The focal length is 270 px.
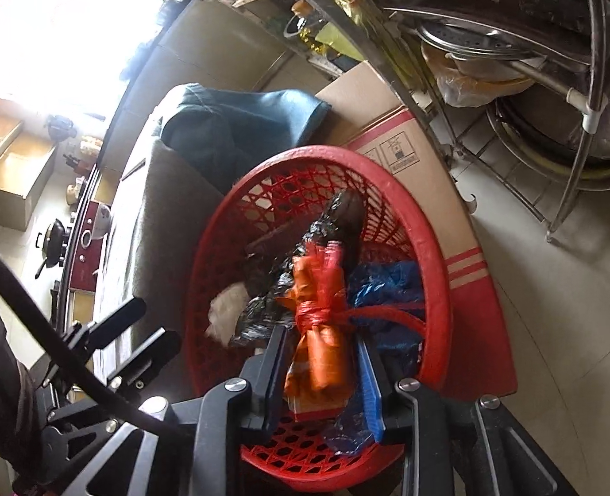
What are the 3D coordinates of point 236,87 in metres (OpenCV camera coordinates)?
(-0.418, -0.963, 1.389)

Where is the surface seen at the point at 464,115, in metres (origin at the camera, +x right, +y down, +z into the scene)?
(0.412, -0.355, 0.567)

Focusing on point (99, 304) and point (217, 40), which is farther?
point (217, 40)

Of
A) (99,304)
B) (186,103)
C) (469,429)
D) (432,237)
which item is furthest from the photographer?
(99,304)

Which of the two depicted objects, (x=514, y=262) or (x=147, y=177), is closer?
(x=147, y=177)

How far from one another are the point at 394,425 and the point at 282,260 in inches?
6.44

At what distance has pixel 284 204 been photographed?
24.5 cm

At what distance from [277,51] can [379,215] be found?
1588 millimetres

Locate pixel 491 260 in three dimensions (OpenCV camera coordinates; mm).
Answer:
(403, 22, 490)

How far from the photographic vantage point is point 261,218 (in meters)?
0.257

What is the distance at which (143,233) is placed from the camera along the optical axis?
0.790 ft

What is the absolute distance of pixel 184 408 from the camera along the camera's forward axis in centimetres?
6.9

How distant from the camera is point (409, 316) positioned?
125 mm

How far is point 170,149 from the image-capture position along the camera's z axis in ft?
0.856

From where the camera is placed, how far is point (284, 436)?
0.613 ft

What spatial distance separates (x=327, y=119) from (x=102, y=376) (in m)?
0.735

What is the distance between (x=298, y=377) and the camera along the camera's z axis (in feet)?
0.340

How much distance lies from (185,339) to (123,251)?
0.221 metres

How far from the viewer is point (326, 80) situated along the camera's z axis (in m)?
1.096

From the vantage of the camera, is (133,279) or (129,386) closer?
(129,386)

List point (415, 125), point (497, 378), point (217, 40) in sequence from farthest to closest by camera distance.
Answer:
point (217, 40)
point (415, 125)
point (497, 378)

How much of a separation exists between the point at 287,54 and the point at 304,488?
5.916ft

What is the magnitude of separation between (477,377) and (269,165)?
0.253m
